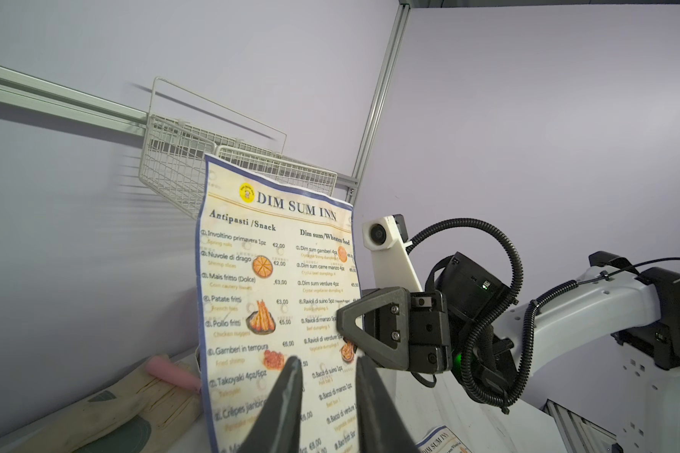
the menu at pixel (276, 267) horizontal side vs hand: Left.
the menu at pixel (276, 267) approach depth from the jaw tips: 8 centimeters.
